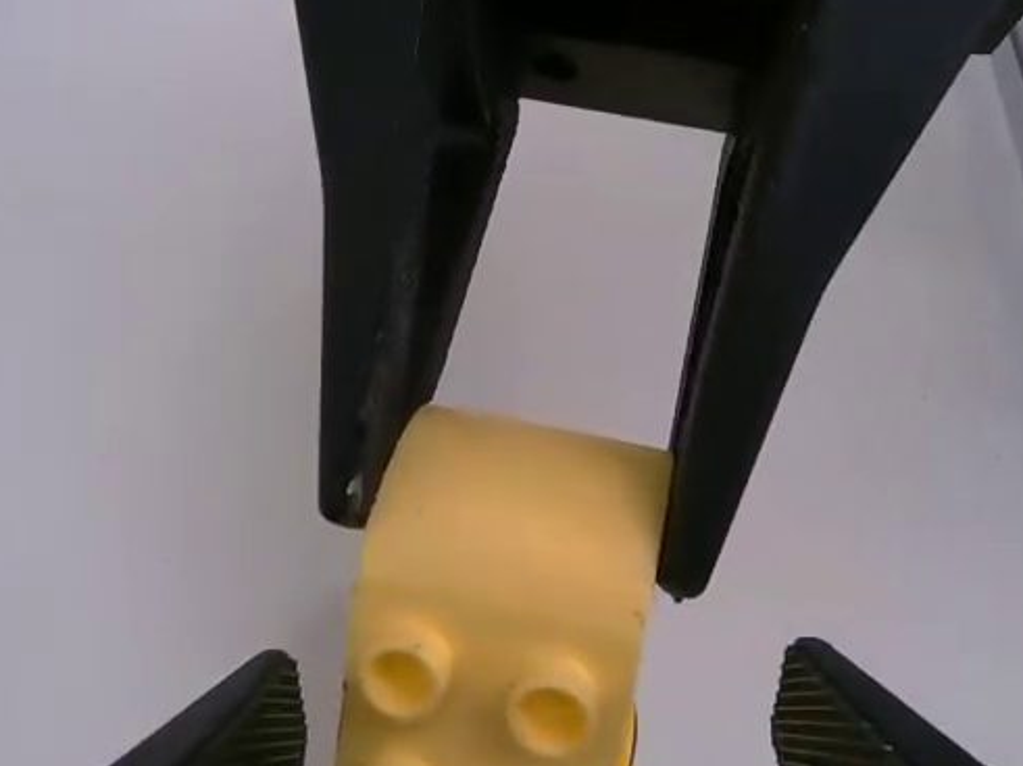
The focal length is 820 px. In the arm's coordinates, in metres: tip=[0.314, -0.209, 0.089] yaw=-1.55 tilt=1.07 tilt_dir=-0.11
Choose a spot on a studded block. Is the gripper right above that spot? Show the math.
Studded block: at (501, 608)
Where the gripper would land: (543, 689)
Offset right in the image ~ -0.008 m
Offset up in the image ~ 0.004 m
Image right, in the arm's axes = (cos(yaw), sin(yaw)) = (cos(-1.55), sin(-1.55)) = (0.021, -1.000)
Image up, in the arm's axes = (-sin(yaw), cos(yaw)) = (1.000, 0.021)
Move = offset right * image right + offset up * image up = -0.008 * (0.021, -1.000) + 0.004 * (1.000, 0.021) = (0.004, 0.008) m
Goal = tip + move = (0.314, -0.209) + (0.004, 0.008) = (0.318, -0.201) m
Length of the move = sqrt(0.004**2 + 0.008**2) = 0.009 m
Lined up (within 0.02 m)? 0.009 < 0.02, so yes
